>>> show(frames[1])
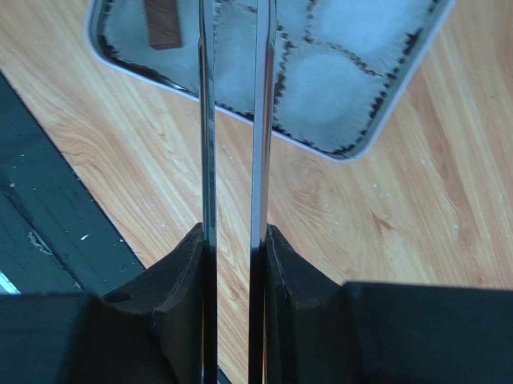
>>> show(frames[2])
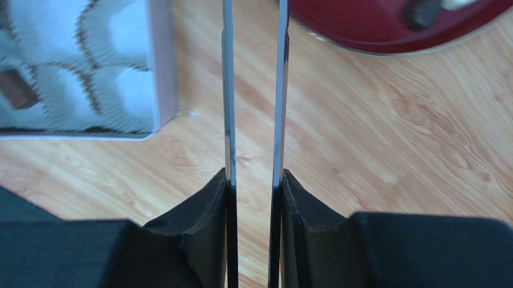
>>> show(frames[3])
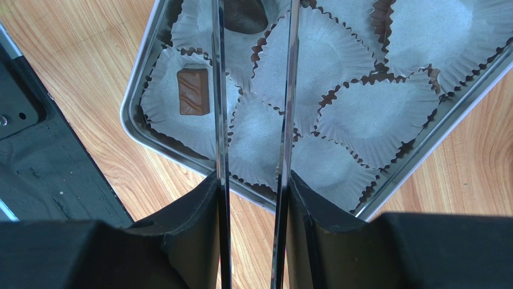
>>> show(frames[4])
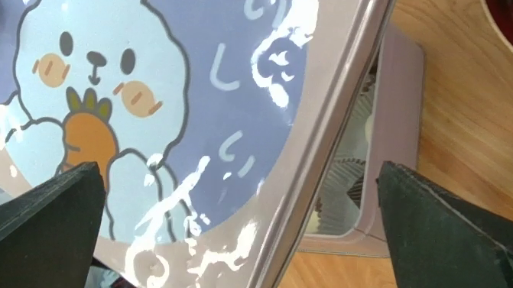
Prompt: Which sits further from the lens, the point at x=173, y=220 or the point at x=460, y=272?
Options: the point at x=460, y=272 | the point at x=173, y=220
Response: the point at x=173, y=220

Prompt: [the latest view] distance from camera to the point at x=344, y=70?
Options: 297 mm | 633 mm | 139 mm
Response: 139 mm

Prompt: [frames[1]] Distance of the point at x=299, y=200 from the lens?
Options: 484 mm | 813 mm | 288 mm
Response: 288 mm

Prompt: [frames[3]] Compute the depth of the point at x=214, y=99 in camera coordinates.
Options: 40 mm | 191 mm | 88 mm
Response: 191 mm

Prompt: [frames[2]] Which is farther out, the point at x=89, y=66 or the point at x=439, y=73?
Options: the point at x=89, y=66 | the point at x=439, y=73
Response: the point at x=439, y=73

